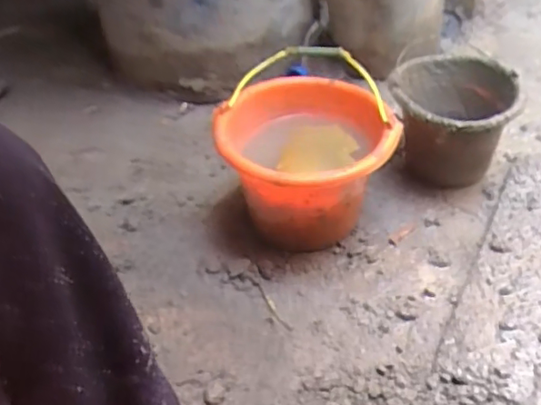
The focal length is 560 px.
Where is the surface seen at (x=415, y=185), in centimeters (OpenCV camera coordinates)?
(27.7, -3.2, 105.9)

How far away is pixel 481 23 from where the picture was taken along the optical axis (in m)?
1.440

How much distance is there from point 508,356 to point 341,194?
0.309 meters

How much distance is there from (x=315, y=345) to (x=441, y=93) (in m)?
0.562

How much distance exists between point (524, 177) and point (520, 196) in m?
0.055

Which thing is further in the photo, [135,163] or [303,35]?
[303,35]

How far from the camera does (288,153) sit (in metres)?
0.944

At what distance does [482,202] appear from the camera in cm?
98.6

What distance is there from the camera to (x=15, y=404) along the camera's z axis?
0.339 meters

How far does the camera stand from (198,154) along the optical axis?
3.827 ft

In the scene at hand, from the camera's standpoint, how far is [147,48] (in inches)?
49.02

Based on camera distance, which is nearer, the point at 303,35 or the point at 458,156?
the point at 458,156

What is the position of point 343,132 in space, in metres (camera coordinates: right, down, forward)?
(0.124, -0.118, 0.948)

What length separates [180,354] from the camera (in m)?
0.758

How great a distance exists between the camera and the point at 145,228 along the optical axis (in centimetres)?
102.2

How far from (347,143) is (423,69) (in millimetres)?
222

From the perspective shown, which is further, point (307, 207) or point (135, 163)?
point (135, 163)

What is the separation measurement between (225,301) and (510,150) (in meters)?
0.663

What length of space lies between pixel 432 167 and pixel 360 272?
0.884 feet

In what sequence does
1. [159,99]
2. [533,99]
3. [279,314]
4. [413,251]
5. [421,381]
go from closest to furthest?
[421,381] → [279,314] → [413,251] → [533,99] → [159,99]

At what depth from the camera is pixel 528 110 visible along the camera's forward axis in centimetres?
116.6

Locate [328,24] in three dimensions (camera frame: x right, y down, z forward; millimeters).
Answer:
(134, -404, 1288)

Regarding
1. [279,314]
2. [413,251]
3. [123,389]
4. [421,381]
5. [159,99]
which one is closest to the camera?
[123,389]
